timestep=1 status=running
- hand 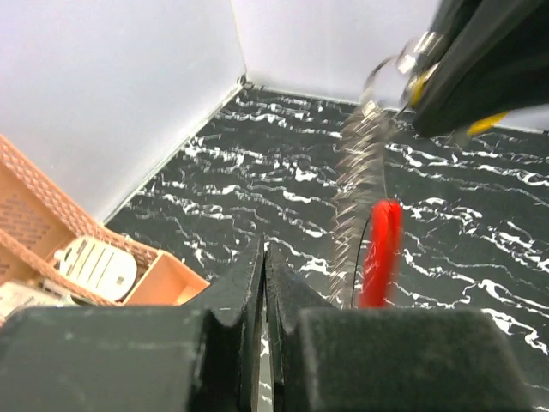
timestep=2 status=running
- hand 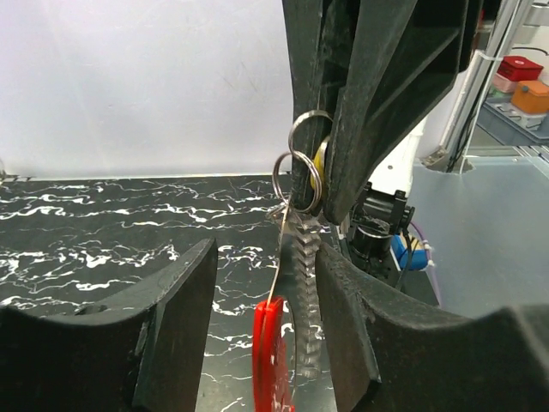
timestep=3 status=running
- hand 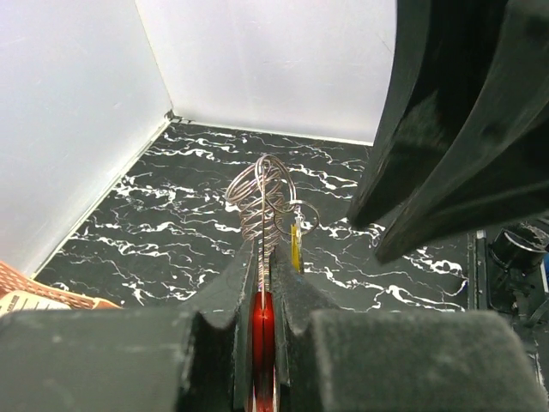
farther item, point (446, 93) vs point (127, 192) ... point (127, 192)
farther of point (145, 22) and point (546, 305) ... point (145, 22)
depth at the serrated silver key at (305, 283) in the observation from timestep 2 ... 145 mm
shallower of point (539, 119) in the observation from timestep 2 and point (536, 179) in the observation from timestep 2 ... point (536, 179) in the observation from timestep 2
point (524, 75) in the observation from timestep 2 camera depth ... 2272 mm
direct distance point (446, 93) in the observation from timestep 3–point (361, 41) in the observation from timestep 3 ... 539 mm
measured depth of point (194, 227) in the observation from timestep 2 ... 632 mm
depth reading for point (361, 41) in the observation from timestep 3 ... 612 mm
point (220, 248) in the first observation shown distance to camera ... 534 mm
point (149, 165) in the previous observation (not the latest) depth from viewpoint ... 781 mm
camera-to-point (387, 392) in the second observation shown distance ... 64 mm
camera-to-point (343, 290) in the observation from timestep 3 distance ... 509 mm
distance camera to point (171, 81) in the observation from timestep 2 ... 650 mm
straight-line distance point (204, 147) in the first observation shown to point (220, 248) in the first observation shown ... 273 mm
